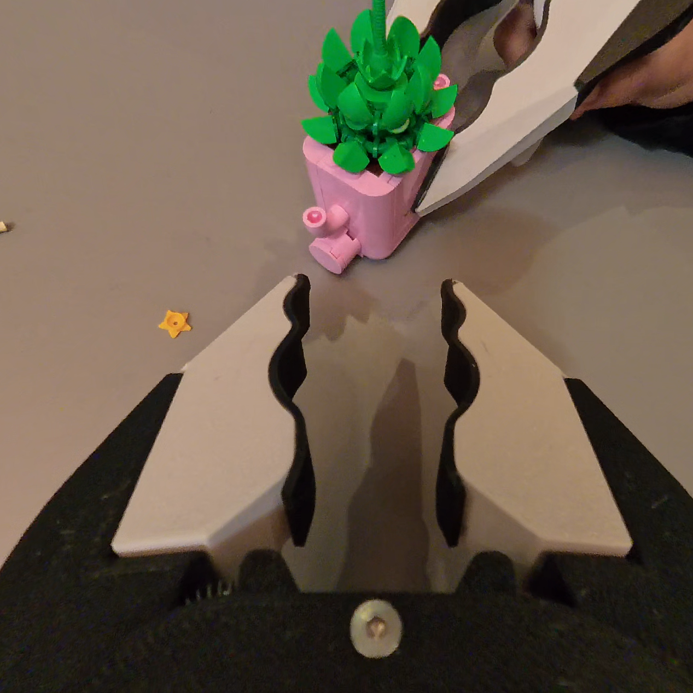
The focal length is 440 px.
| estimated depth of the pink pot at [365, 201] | 5.5 inches |
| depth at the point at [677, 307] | 8.1 inches |
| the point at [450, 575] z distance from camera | 5.9 inches |
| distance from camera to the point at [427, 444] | 6.4 inches |
